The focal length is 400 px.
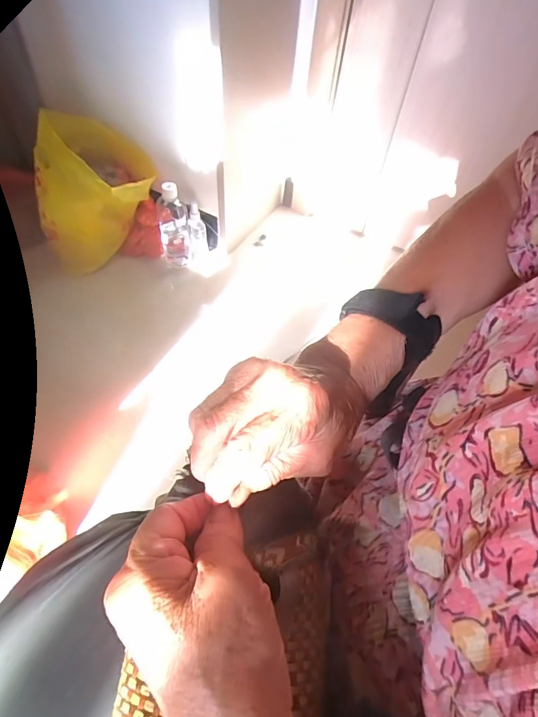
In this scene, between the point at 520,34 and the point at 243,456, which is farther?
the point at 520,34

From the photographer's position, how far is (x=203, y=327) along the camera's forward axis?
0.903 meters

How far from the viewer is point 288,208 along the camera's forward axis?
3.784 ft

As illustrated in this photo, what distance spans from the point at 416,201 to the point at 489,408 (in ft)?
2.997

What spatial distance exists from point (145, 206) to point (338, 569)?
3.114ft

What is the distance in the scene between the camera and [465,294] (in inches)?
10.57

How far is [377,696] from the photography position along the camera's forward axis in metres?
0.204

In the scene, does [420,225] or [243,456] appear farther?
[420,225]

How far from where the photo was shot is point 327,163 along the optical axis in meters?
1.050

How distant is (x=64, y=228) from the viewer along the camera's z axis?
0.899 meters

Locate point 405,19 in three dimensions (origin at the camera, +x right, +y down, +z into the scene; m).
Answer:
(0.264, -0.658, 0.784)

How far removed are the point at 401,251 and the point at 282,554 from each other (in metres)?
0.989

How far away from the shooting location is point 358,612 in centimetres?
22.5

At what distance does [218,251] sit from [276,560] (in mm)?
873

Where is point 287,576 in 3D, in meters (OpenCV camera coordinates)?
(0.009, 0.108, 0.201)

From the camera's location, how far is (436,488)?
184 millimetres

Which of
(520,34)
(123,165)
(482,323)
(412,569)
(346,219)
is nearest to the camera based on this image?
(412,569)

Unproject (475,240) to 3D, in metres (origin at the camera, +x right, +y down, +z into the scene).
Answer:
(0.136, -0.077, 0.265)

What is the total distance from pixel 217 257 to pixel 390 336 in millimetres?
794

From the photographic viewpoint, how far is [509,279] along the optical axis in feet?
0.877

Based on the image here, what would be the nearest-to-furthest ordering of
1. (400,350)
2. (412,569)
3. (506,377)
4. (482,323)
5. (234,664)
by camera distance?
(234,664) < (506,377) < (412,569) < (482,323) < (400,350)

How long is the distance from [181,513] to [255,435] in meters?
0.055

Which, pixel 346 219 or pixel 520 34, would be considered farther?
pixel 346 219
